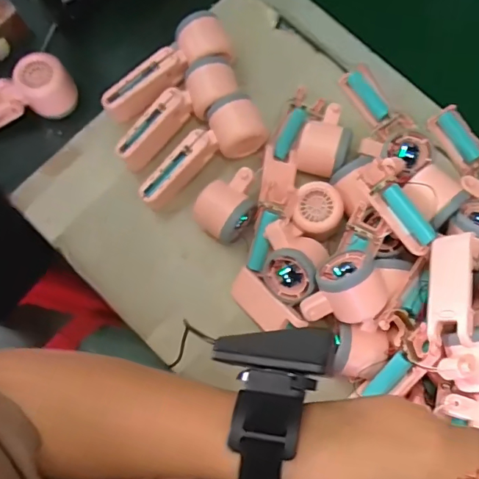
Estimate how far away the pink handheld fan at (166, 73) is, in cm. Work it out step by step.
Endpoints: (101, 104), (223, 26)
Real size ≈ 17.3 cm
Apparent size = √((223 - 101)² + (104 - 26)²) = 145 px
Focal length ≈ 480 px
Depth = focal length × real size / apparent size = 480 × 17.3 / 145 = 57.3 cm
